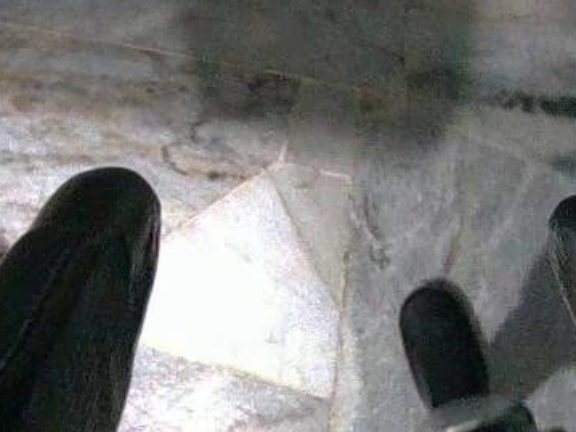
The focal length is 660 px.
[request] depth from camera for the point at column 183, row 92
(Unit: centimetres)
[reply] It's roughly 67.5 cm from the lens.
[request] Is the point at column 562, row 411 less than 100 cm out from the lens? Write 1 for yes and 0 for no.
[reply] 1
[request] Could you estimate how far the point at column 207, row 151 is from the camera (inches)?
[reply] The point at column 207, row 151 sits about 26.4 in away.
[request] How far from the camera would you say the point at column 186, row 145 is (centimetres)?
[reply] Roughly 67.4 cm.
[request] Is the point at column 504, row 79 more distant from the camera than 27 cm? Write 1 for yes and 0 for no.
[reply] 1
